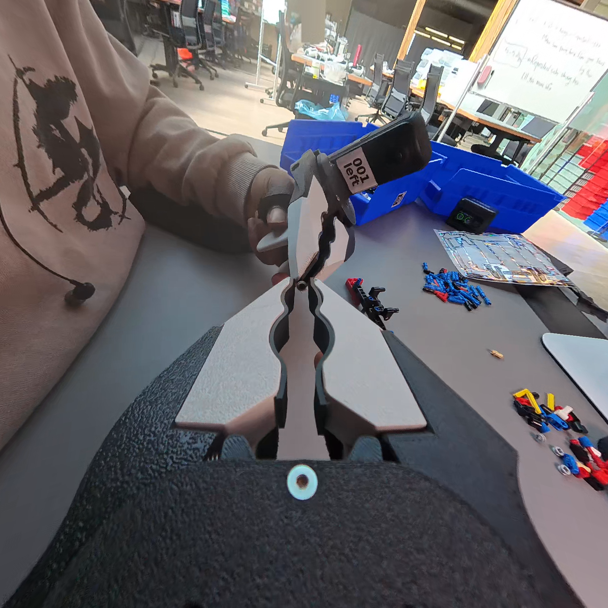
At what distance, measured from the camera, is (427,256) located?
443 mm

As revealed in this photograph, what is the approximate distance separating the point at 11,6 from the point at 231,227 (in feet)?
0.709

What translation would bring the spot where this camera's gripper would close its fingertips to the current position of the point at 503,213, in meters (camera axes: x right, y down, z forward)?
(0.464, -0.196, 0.442)

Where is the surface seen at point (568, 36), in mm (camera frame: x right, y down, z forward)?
(2014, -2036, 1942)

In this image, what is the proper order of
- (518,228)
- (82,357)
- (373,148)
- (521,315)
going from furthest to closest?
(518,228) > (521,315) > (373,148) > (82,357)

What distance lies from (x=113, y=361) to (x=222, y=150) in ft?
0.804

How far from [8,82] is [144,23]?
5.140 meters

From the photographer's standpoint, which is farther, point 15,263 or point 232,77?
point 232,77

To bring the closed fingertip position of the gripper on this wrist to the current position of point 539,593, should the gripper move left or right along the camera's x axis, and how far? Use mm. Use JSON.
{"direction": "right", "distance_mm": 35}

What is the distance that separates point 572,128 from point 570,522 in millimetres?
6217

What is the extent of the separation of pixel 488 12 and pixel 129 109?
7.960 meters

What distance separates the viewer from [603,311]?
0.449 metres

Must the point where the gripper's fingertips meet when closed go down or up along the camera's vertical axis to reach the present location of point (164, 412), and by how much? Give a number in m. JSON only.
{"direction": "down", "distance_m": 0.043}

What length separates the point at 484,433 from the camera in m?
0.062

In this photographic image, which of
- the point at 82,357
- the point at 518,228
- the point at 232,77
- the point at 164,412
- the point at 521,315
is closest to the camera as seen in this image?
the point at 164,412

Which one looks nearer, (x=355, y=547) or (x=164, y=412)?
(x=355, y=547)

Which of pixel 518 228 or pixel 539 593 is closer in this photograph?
pixel 539 593

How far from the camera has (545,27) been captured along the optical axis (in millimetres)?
1937

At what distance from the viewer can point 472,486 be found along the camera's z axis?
0.172 ft

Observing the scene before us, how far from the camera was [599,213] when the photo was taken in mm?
3511

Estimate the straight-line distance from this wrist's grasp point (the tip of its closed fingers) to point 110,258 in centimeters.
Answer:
20.4

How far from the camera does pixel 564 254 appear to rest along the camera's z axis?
8.744 ft

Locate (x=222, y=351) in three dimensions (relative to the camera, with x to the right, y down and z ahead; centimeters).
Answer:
(-2.7, 1.6, 8.5)

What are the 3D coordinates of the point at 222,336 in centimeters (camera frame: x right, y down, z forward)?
(-2.9, 1.2, 9.1)

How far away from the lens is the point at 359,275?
0.358 m

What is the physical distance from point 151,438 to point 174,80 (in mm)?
4988

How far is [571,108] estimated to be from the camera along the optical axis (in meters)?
2.197
